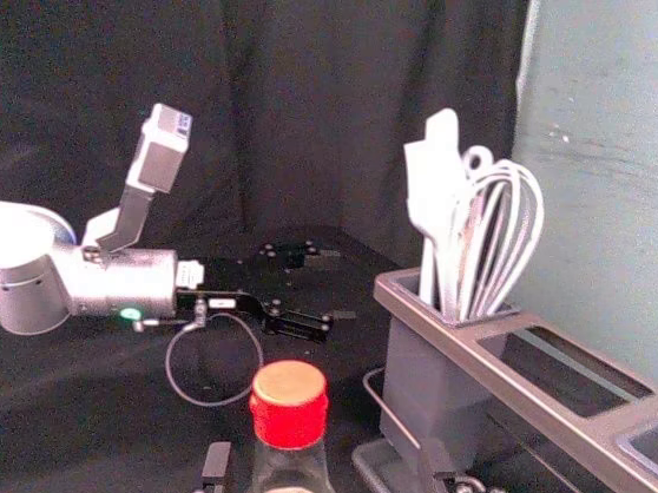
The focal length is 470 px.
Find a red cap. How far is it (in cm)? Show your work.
Position in the image: (288, 400)
Edges: (288, 361), (288, 448)
Apparent size = 448 − 361 = 87 px
Actual size ≈ 3.4 cm
Depth = focal length × actual size / apparent size = 470 × 3.4 / 87 = 18.4 cm
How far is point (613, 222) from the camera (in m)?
0.705
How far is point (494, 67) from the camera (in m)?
0.771
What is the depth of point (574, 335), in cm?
80.0
